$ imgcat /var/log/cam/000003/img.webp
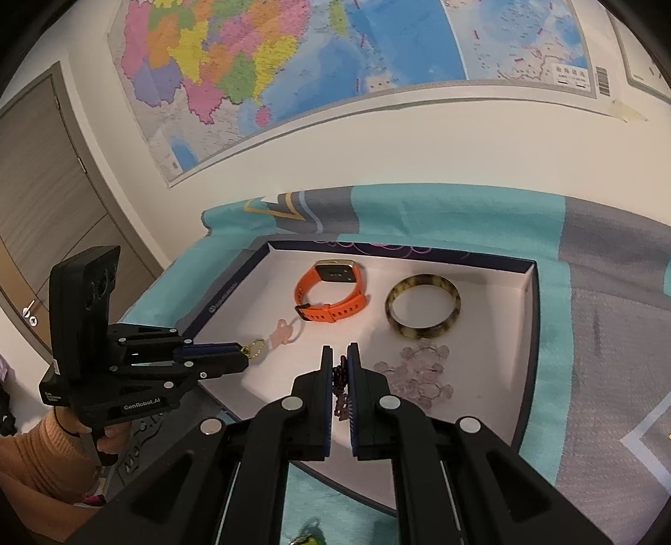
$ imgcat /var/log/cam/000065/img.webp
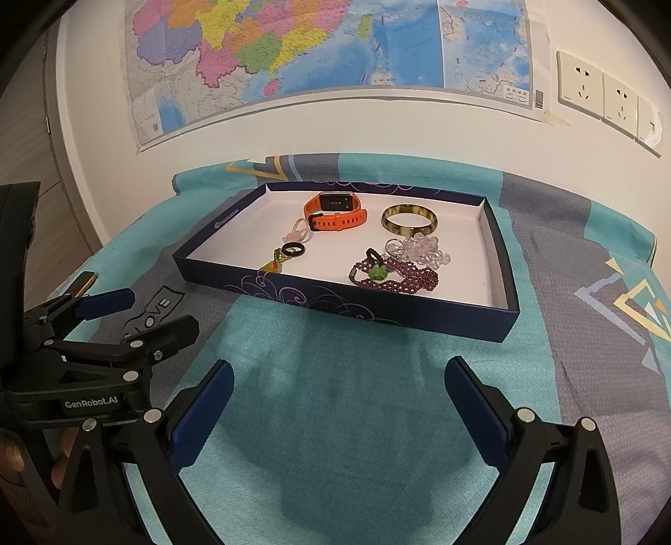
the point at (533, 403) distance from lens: 10.8 cm
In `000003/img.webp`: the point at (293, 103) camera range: 28.3 cm
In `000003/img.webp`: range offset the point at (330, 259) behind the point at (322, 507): 16.8 cm
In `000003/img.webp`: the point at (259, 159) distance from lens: 38.6 cm
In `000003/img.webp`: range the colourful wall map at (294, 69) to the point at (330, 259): 24.4 cm
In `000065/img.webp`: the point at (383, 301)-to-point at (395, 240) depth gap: 9.0 cm
